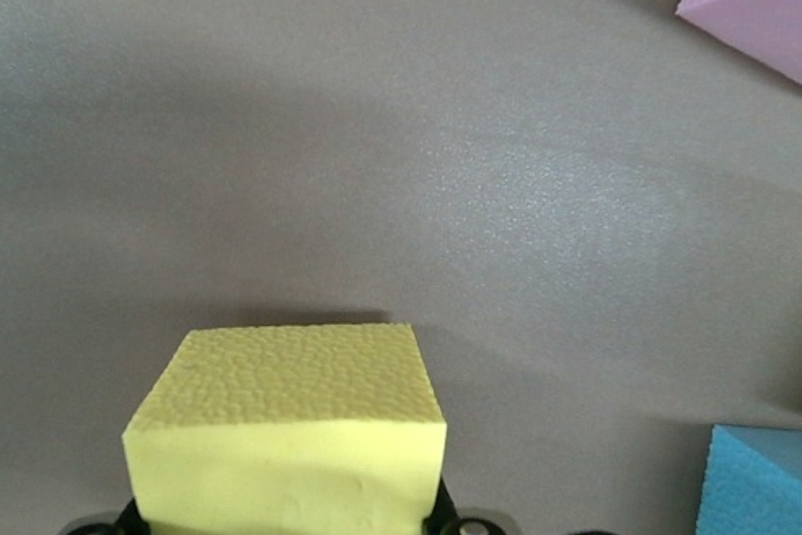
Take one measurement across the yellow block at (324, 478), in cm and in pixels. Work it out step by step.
Real size ~ 5.8 cm
Endpoints: (131, 478), (439, 478)
Apparent size = 439 - 131 = 308 px
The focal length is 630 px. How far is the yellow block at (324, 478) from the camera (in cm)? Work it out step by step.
Depth = focal length * real size / apparent size = 630 * 5.8 / 308 = 11.9 cm
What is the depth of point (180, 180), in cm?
17.7
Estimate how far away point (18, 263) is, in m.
0.179
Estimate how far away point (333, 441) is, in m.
0.118
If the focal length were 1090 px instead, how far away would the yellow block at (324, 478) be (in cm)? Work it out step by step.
Depth = focal length * real size / apparent size = 1090 * 5.8 / 308 = 20.5 cm
